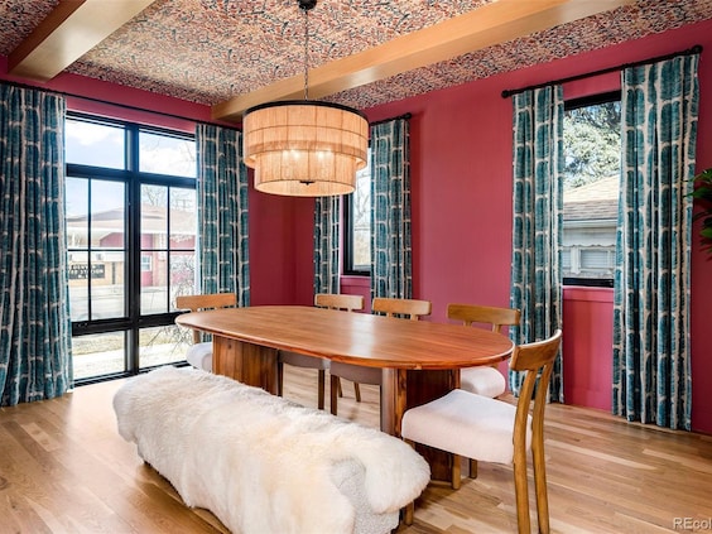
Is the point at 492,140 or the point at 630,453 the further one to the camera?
the point at 492,140

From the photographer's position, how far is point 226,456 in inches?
70.3

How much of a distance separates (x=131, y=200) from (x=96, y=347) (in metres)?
1.37

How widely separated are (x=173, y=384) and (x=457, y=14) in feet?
8.85

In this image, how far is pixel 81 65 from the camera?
3.63 metres

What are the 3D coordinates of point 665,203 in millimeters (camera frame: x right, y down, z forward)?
(1999, -408, 3055)

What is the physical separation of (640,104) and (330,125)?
225 centimetres

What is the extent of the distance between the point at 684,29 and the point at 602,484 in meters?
2.84

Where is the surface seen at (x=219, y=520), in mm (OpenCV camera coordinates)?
(-587, 1086, 2005)

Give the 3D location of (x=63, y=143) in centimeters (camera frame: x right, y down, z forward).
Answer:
(-231, -98, 369)

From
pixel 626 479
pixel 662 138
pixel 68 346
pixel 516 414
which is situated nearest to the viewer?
pixel 516 414

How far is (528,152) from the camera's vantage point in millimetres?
3636

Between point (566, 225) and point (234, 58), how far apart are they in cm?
287

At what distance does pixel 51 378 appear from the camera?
11.8 feet

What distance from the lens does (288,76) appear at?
13.0ft

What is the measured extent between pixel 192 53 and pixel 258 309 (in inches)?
77.0

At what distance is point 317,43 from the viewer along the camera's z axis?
10.8ft

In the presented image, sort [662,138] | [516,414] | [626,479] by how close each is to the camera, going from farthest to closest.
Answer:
[662,138]
[626,479]
[516,414]

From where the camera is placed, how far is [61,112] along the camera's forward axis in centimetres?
366

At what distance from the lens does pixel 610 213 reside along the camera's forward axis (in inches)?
139

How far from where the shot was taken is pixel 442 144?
4.22 metres

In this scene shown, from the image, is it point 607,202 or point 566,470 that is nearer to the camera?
point 566,470

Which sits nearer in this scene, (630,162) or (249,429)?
(249,429)
